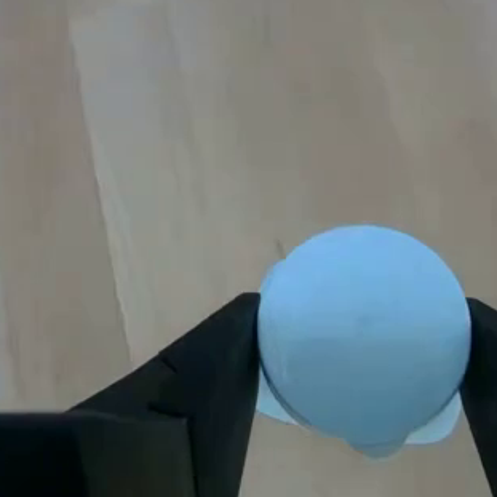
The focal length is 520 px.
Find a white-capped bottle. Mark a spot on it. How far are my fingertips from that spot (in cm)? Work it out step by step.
Where the fingertips would meet: pixel (364, 322), depth ≈ 11.0 cm
White-capped bottle: pixel (363, 345), depth ≈ 9.3 cm
Ahead = object depth - fingertip depth = 9.3 - 11.0 = -1.7 cm
Right of the fingertips ≈ -0.2 cm
Down from the fingertips ≈ 0.2 cm
Total distance = sqrt(ahead^2 + right^2 + down^2) = sqrt((-1.7)^2 + (-0.2)^2 + 0.2^2) = 1.7 cm
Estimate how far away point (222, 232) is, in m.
0.235
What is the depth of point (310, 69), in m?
0.251
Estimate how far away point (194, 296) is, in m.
0.229
